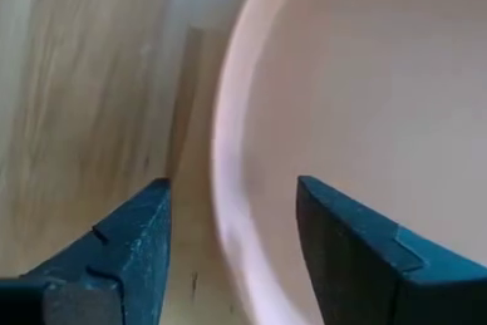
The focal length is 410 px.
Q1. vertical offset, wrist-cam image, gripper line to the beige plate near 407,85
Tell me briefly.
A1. 0.9 inches up in the wrist view.

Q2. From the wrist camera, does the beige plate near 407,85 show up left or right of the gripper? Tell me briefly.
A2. Right.

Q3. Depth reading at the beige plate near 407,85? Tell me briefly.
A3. Approximately 4.9 inches.

